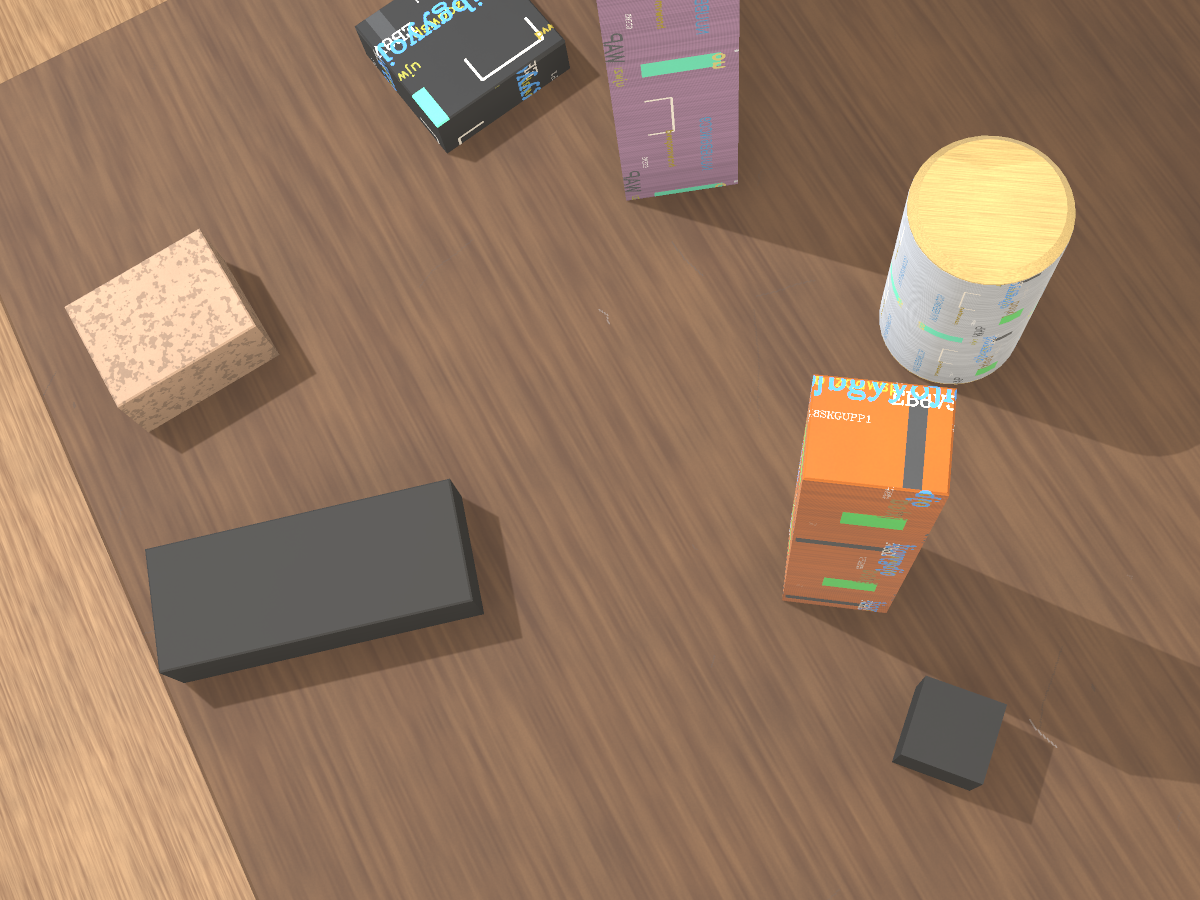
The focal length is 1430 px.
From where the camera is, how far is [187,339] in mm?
672

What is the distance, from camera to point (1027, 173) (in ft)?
1.867

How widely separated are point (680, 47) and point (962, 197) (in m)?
0.132

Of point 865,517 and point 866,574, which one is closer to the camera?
point 865,517

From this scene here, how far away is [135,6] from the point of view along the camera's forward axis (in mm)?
1621

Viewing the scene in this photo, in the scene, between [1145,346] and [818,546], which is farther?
[1145,346]

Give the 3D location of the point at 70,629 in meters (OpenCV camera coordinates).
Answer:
(-0.522, 0.177, 1.404)

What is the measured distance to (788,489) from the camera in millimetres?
664

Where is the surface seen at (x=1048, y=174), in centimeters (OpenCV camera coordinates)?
(17.9, -11.0, 56.8)

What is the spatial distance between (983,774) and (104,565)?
1060 mm

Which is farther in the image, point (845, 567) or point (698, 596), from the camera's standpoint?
point (698, 596)

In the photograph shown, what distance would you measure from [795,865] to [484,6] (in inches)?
17.49

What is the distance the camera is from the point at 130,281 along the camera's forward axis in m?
0.684

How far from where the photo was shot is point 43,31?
1621 millimetres

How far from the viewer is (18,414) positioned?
147.9 cm

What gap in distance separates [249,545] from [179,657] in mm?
58

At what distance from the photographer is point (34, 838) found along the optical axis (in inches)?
52.95
